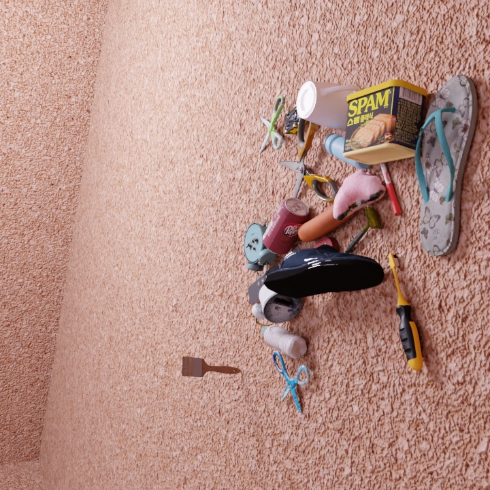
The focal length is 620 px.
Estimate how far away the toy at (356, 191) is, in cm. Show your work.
Edges: (333, 215), (385, 188)
Actual size parallel to the image plane ≈ 10.2 cm
Size in the image = √((385 − 333)² + (215 − 188)²) = 59 px
Distance = focal length × actual size / size in the image = 620 × 10.2 / 59 = 107.2 cm
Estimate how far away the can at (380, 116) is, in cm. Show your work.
Edges: (385, 82), (385, 162)
Actual size parallel to the image plane ≈ 13.1 cm
Size in the image = 162 − 82 = 80 px
Distance = focal length × actual size / size in the image = 620 × 13.1 / 80 = 101.5 cm
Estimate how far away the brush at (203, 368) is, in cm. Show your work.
Edges: (181, 366), (240, 370)
Actual size parallel to the image plane ≈ 13.4 cm
Size in the image = √((240 − 181)² + (370 − 366)²) = 59 px
Distance = focal length × actual size / size in the image = 620 × 13.4 / 59 = 140.8 cm
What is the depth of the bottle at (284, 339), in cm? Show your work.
Edges: (262, 330), (306, 351)
Actual size parallel to the image plane ≈ 10.0 cm
Size in the image = √((306 − 262)² + (351 − 330)²) = 49 px
Distance = focal length × actual size / size in the image = 620 × 10.0 / 49 = 126.5 cm
